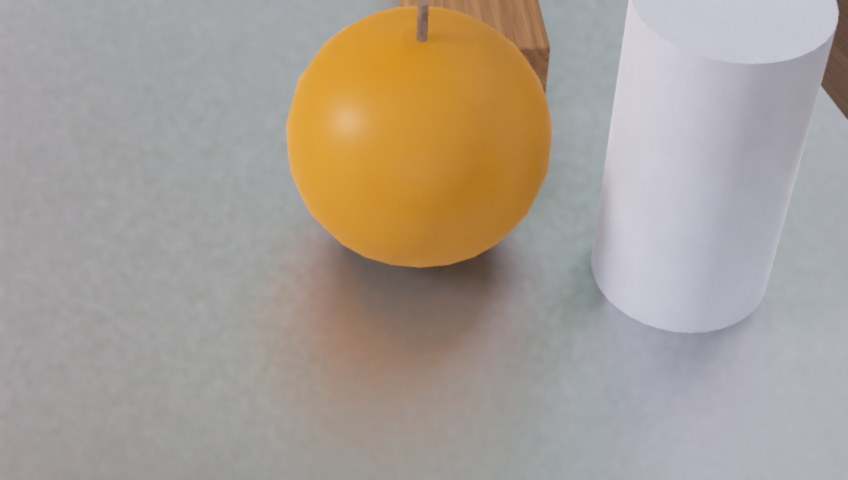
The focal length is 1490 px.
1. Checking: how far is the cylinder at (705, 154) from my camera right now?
Its depth is about 31.9 cm.
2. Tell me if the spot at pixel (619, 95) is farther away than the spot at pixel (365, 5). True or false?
false
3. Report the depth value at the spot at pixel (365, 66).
Depth: 33.7 cm.
